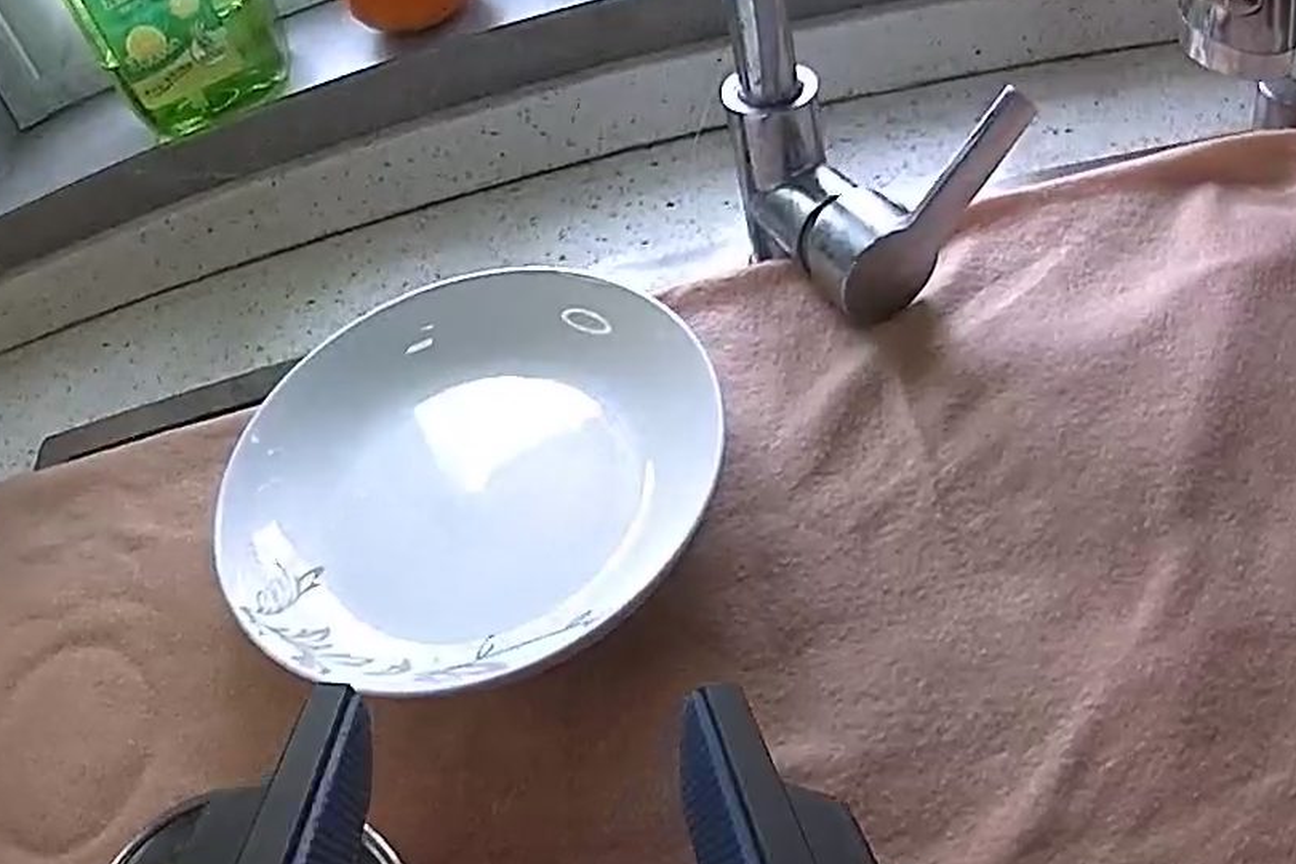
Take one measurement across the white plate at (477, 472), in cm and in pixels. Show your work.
Real size ~ 17.9 cm
Edges: (226, 596), (711, 370)
Apparent size = sqrt((711 - 226)**2 + (596 - 370)**2) = 535 px
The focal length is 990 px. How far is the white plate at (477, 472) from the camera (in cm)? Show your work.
Distance = focal length * real size / apparent size = 990 * 17.9 / 535 = 33.1 cm
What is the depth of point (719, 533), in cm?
31.2
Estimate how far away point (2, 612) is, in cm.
38.8
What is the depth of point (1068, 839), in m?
0.222
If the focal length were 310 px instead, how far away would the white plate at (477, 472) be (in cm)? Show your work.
Distance = focal length * real size / apparent size = 310 * 17.9 / 535 = 10.4 cm
